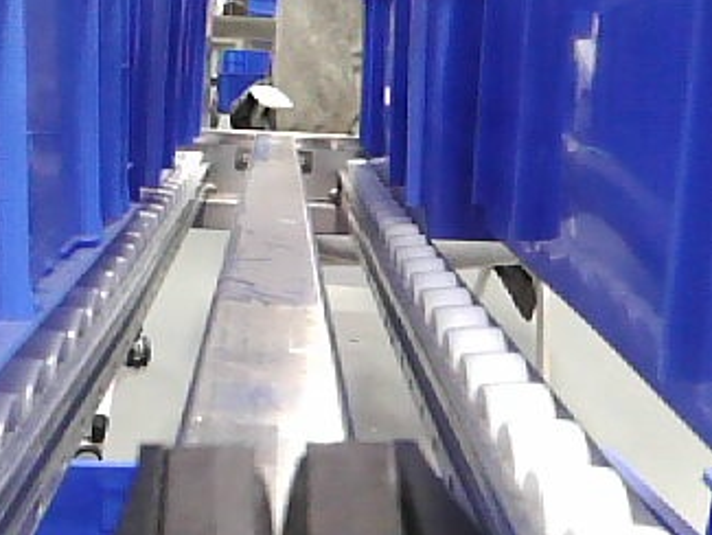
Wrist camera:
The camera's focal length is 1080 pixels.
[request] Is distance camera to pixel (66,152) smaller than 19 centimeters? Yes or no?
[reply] no
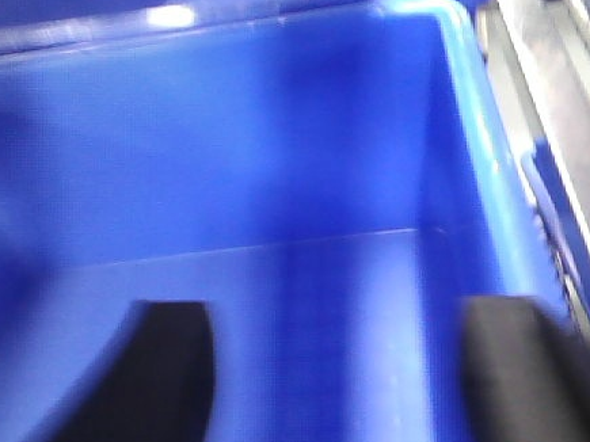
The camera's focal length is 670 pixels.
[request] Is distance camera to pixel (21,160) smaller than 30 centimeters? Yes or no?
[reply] no
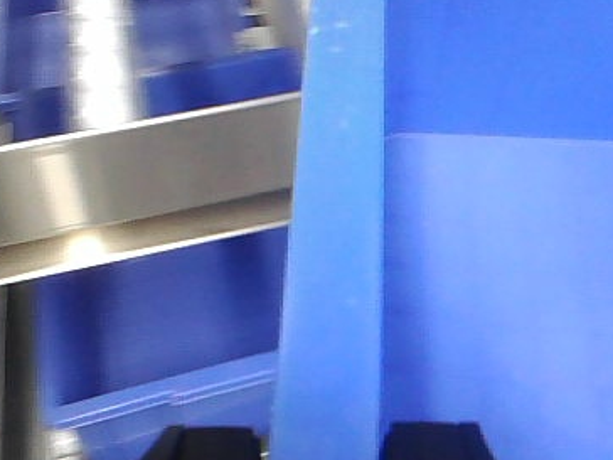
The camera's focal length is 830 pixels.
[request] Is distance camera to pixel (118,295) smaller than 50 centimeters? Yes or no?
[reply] no
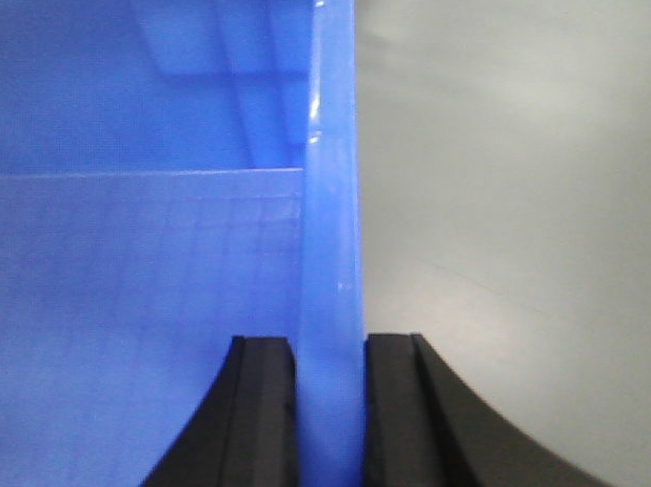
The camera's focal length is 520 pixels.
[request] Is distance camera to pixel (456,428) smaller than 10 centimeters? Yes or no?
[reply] yes
